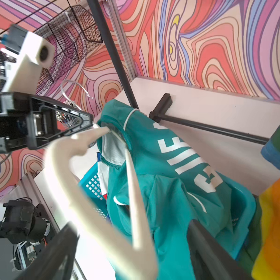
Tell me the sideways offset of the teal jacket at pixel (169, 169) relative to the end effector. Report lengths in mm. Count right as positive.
+70
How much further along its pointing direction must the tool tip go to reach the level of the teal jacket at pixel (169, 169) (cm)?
17.9
